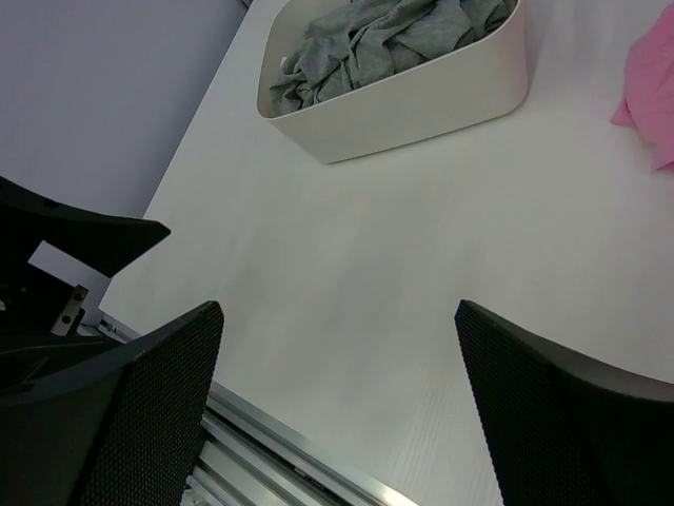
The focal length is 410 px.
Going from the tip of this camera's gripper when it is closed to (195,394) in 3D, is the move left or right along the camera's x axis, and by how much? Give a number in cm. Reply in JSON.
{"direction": "left", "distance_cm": 4.2}

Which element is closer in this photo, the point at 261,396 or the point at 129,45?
the point at 261,396

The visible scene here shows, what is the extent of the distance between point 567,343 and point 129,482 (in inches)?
13.21

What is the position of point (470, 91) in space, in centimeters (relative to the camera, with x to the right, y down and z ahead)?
(12.5, -16.1, 39.7)

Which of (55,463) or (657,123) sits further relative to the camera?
(657,123)

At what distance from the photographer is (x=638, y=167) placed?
351 millimetres

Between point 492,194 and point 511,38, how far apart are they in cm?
13.9

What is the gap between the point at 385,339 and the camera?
414mm

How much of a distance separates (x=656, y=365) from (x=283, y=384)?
0.341 metres

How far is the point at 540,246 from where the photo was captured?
0.370 metres

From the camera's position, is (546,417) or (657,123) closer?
(546,417)

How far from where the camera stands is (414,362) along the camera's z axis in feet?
1.283

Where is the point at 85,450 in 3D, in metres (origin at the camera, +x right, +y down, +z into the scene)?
(-0.045, 0.034, 0.073)

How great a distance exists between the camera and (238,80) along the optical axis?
74.8cm

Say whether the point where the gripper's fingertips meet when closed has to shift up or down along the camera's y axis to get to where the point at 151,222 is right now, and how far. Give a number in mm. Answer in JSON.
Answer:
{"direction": "up", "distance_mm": 43}

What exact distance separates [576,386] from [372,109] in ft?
1.280

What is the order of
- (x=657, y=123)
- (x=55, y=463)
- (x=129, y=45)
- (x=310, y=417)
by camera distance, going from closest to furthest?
(x=55, y=463)
(x=657, y=123)
(x=310, y=417)
(x=129, y=45)

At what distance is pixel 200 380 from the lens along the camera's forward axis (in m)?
0.129

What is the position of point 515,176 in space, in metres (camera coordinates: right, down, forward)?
(0.172, -0.080, 0.406)

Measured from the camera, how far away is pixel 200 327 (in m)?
0.129

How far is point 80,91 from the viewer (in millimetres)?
658

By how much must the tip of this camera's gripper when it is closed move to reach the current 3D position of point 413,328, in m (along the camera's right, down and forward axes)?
(0.072, 0.050, 0.255)

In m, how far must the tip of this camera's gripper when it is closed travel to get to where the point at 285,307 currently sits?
0.355

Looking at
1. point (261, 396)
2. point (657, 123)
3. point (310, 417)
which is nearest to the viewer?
point (657, 123)

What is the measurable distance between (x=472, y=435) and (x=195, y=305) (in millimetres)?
406

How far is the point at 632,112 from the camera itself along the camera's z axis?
0.344 metres

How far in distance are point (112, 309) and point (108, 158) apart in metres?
0.261
